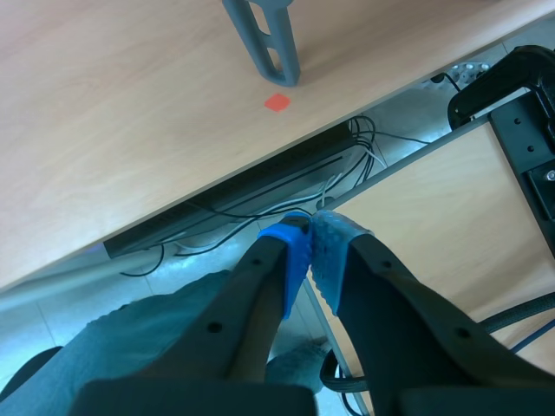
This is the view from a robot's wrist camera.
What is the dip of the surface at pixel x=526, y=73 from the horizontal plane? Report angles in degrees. 80
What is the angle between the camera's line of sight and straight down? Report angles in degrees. 9
